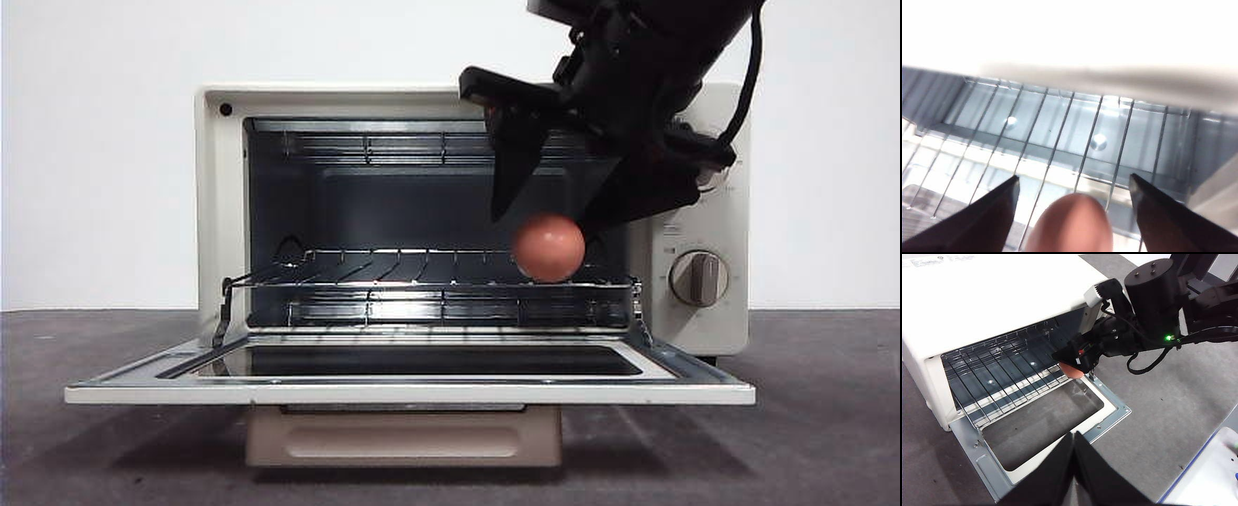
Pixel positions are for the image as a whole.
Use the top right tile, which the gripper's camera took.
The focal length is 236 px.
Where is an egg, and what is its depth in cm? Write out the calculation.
Location: (1070, 226)
Endpoints: (1036, 222), (1109, 222)
Size in pixels = 1109 - 1036 = 73 px
Physical size ≈ 4.3 cm
Depth = focal length · physical size / size in pixels = 236 · 4.3 / 73 = 13.9 cm
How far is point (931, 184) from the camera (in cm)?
27.0
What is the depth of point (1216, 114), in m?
0.22
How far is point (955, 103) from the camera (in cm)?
28.2
